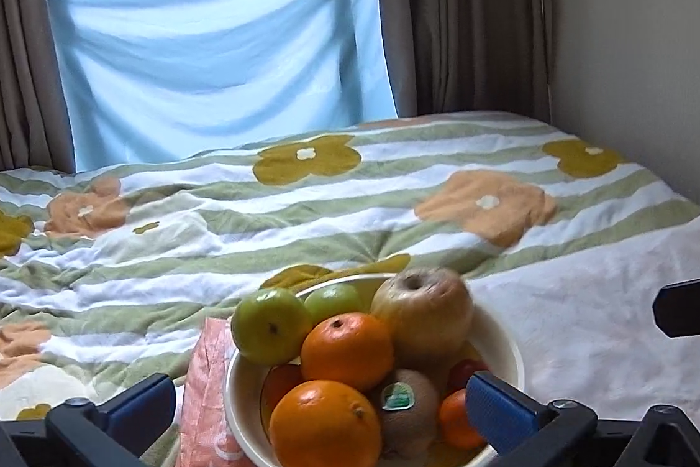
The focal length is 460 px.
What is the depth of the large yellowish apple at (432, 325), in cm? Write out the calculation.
Real span: about 7.1 cm
Endpoints: (403, 270), (451, 361)
Span in the image = sqrt((451 - 403)^2 + (361 - 270)^2) = 103 px
Distance = focal length * real span / span in the image = 460 * 7.1 / 103 = 31.7 cm
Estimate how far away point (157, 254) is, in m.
0.88
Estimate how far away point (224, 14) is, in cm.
130.9
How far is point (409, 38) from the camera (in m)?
1.33
